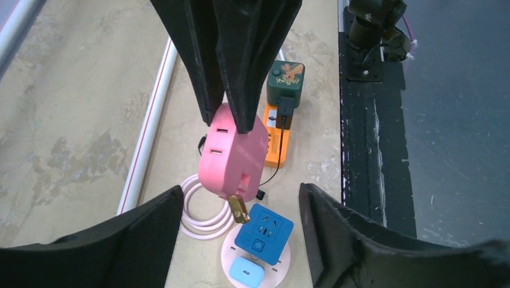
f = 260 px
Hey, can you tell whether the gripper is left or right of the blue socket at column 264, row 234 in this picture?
left
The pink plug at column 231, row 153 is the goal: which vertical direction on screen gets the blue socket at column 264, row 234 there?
up
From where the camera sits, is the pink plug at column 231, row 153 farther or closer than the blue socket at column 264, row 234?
closer
